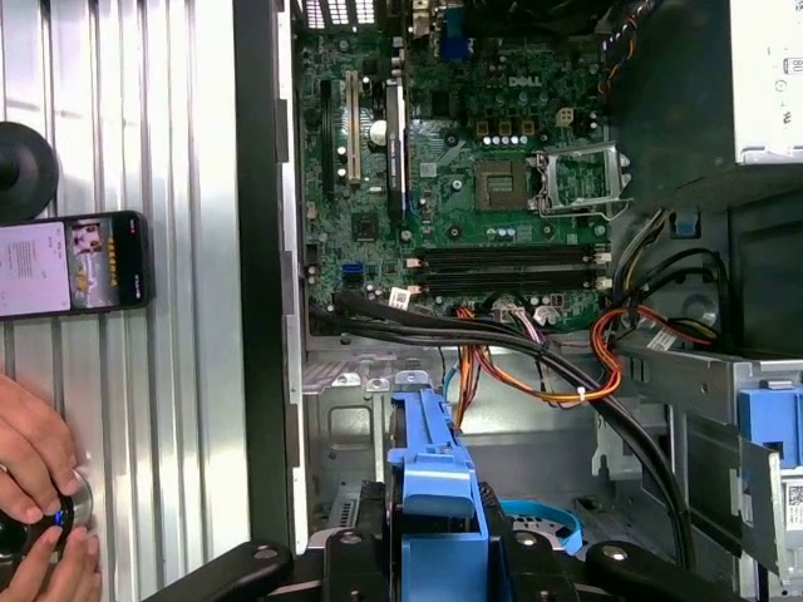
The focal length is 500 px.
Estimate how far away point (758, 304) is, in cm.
38.0
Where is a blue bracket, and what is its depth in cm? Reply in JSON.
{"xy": [444, 565], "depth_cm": 11.5}
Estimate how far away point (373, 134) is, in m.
0.389
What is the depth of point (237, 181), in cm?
24.1
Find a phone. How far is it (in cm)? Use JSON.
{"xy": [77, 264], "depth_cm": 39.8}
